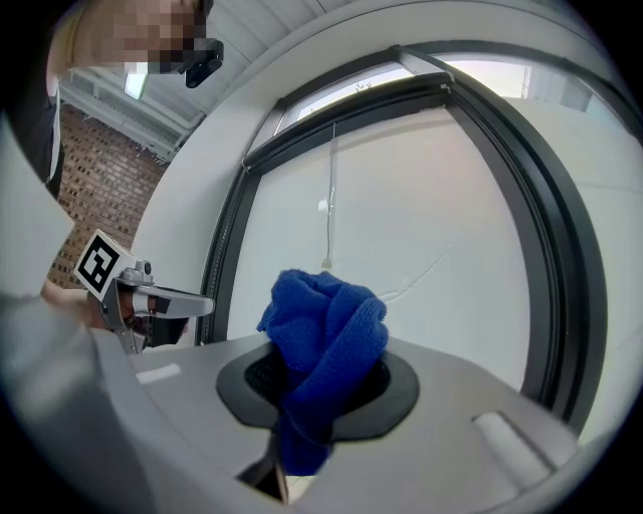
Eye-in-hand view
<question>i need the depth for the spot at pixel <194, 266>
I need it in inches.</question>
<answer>18.7 in.</answer>
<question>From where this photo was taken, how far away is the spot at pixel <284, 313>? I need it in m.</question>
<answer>0.075 m.</answer>
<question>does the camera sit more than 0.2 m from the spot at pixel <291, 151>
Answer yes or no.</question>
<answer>Yes.</answer>
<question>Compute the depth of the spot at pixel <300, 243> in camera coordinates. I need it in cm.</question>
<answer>40.6 cm.</answer>
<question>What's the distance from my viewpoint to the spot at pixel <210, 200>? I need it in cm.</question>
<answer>54.4 cm.</answer>
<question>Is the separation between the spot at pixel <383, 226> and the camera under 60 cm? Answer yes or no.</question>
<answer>Yes.</answer>
